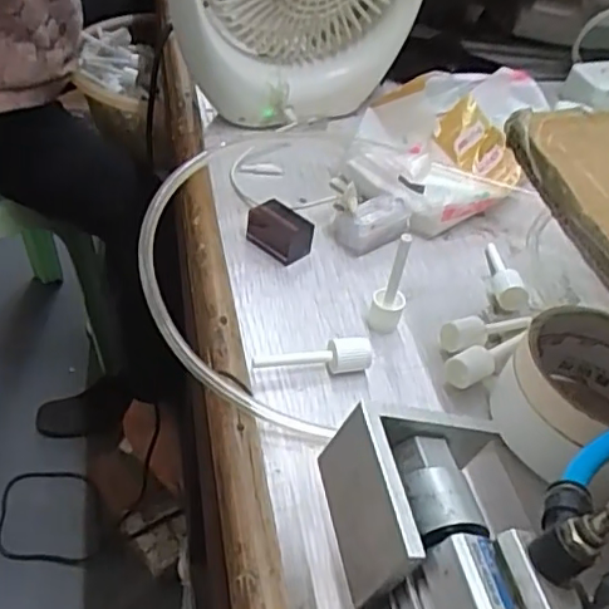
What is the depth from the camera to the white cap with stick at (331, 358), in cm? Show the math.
Edges: (252, 365), (373, 353)
True span across the view ≈ 6.7 cm
Span in pixels = √((373 - 252)² + (365 - 353)²) = 122 px
Focal length ≈ 700 px
Depth = focal length · true span / span in pixels = 700 · 6.7 / 122 = 38.4 cm
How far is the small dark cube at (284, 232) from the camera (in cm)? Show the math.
Edges: (248, 211), (310, 252)
True span across the view ≈ 4.8 cm
Span in pixels = √((310 - 248)² + (252 - 211)²) = 74 px
Depth = focal length · true span / span in pixels = 700 · 4.8 / 74 = 45.4 cm
